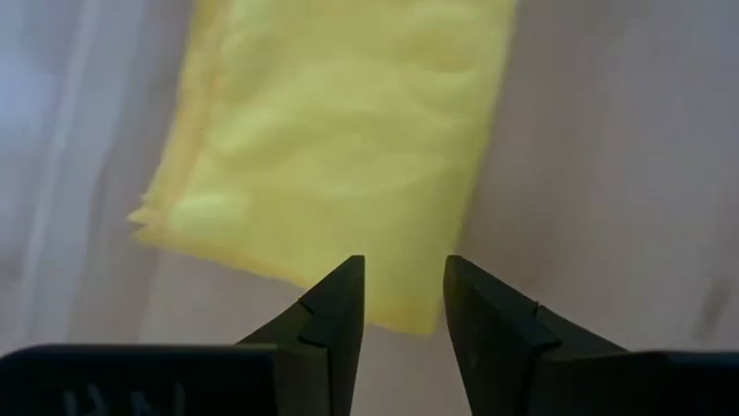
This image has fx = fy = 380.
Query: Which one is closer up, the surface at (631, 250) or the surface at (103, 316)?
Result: The surface at (631, 250)
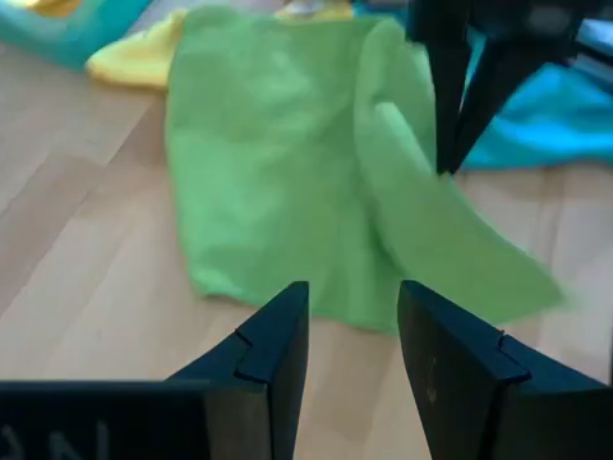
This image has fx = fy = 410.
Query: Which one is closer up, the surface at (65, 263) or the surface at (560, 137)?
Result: The surface at (65, 263)
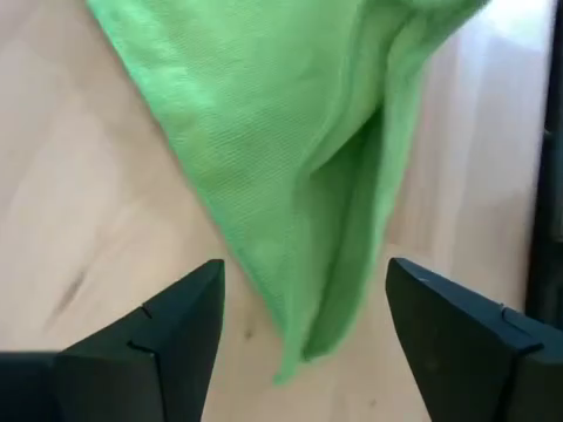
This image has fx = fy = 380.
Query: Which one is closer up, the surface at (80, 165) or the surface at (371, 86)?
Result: The surface at (371, 86)
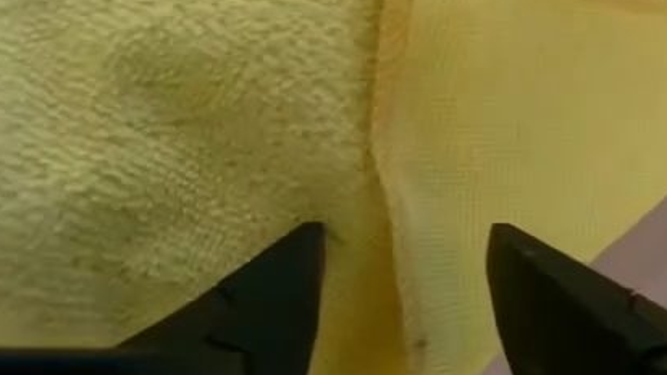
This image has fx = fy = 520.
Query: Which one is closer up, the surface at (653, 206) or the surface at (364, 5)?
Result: The surface at (364, 5)
